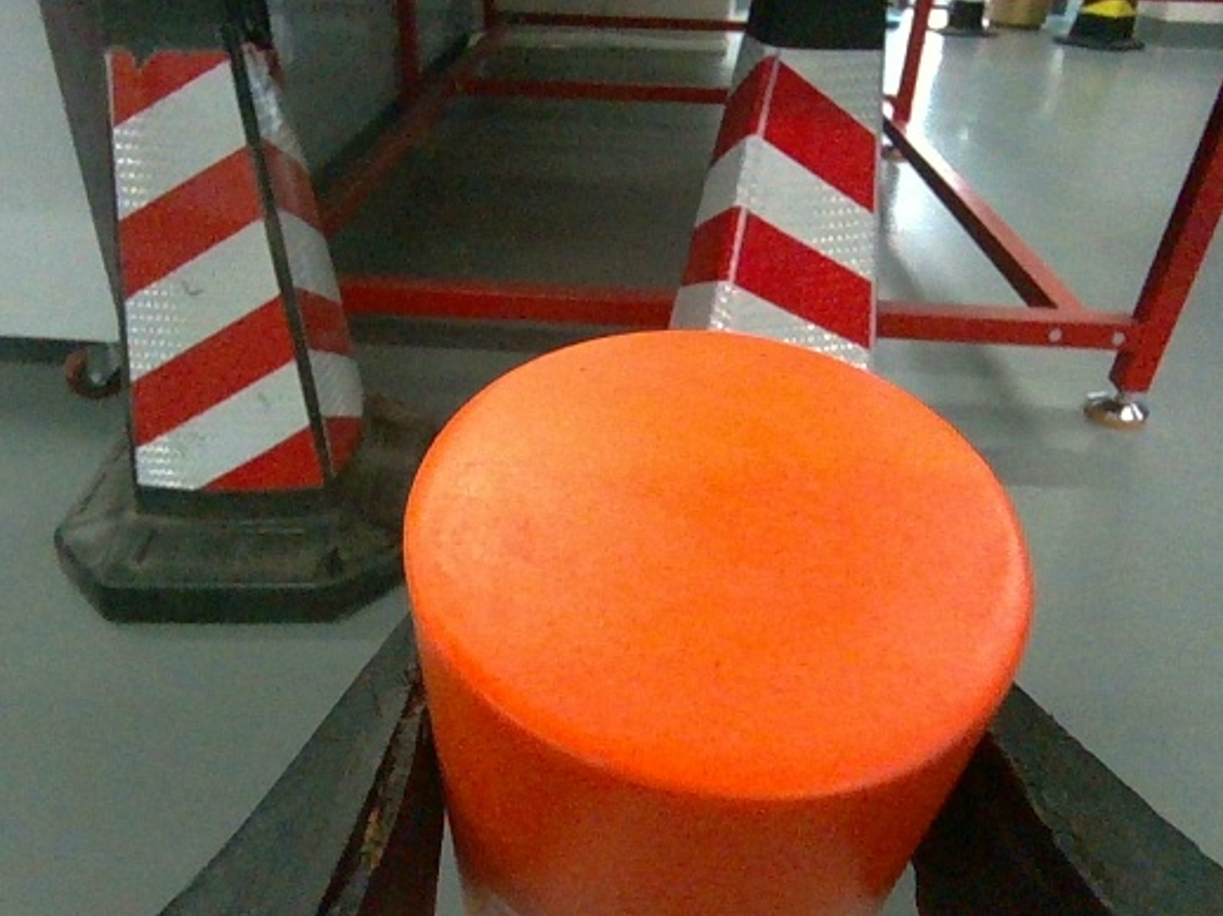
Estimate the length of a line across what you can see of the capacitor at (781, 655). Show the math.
Actual span: about 4.1 cm
Edge pixels: (419, 655), (1023, 655)
Span in pixels = 1023 - 419 = 604 px
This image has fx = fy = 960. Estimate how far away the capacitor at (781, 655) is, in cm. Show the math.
Depth = focal length * actual span / span in pixels = 960 * 4.1 / 604 = 6.5 cm
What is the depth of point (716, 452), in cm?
7.0
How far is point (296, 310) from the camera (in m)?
0.850
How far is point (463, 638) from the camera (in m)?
0.062
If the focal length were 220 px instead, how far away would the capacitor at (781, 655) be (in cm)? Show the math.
Depth = focal length * actual span / span in pixels = 220 * 4.1 / 604 = 1.5 cm
